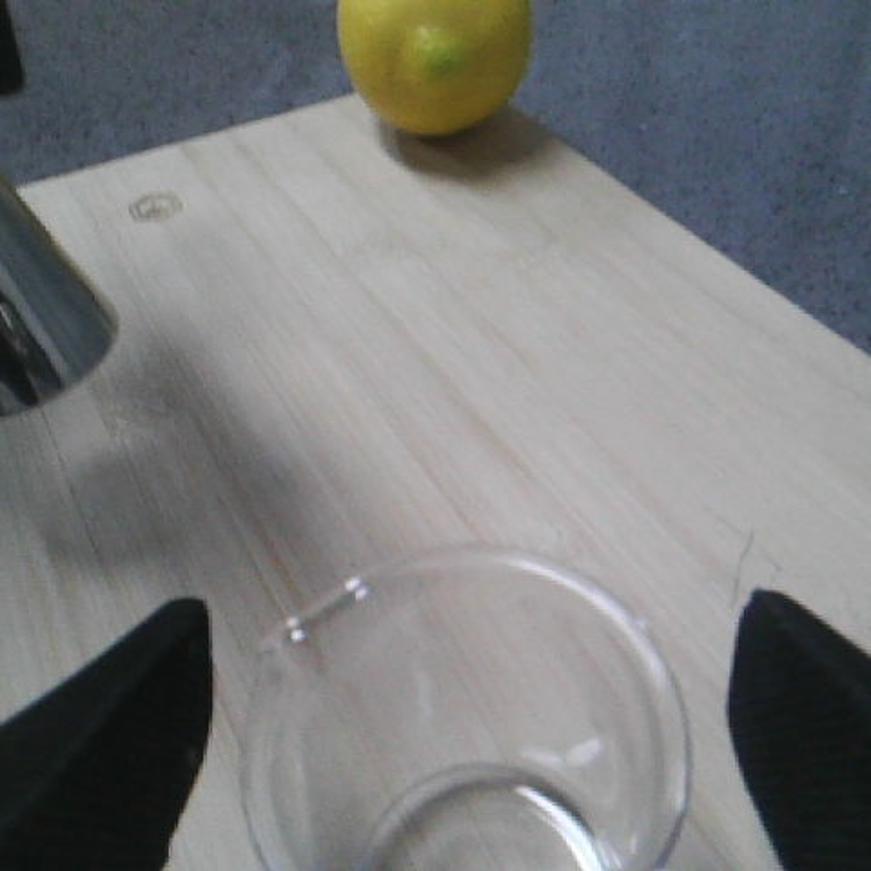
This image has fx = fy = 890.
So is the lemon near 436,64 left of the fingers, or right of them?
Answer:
Left.
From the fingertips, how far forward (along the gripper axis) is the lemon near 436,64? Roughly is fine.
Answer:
8in.
